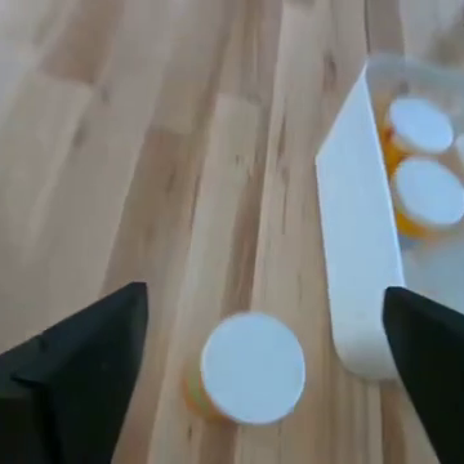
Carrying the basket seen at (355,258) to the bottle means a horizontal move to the left in the frame.
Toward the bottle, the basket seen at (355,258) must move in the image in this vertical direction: down.
